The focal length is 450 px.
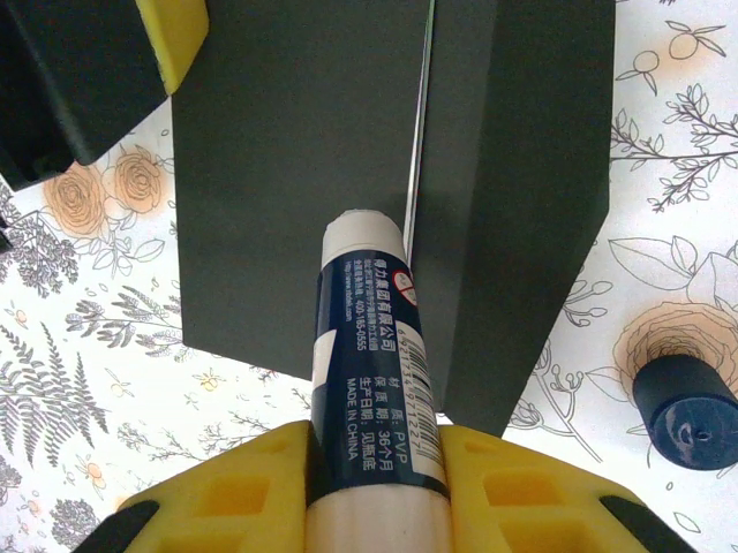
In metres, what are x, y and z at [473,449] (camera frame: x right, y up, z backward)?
(0.018, -0.031, -0.079)

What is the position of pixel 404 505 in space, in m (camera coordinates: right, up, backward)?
(0.005, -0.035, -0.068)

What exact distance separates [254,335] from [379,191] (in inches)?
3.40

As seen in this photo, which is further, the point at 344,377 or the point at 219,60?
the point at 219,60

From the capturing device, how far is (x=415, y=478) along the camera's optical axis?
0.234ft

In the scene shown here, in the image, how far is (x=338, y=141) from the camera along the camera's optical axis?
0.160m

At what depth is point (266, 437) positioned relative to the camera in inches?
3.30

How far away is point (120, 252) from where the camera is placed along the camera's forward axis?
0.699 ft

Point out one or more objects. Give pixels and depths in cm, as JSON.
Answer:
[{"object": "glue stick", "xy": [367, 380], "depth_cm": 8.3}, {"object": "dark blue cap", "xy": [688, 411], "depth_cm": 12.3}, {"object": "envelope", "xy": [300, 173], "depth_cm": 16.9}]

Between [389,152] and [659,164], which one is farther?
[389,152]

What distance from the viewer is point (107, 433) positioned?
25.2 centimetres

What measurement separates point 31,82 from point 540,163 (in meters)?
0.151

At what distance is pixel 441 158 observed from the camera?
150 millimetres

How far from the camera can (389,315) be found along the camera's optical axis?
0.314 feet

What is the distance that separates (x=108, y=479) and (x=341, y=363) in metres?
0.253

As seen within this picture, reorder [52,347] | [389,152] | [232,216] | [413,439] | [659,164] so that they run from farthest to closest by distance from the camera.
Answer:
[52,347] → [232,216] → [389,152] → [659,164] → [413,439]

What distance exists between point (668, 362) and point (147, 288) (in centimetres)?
21.4

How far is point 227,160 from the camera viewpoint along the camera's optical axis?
0.179 meters
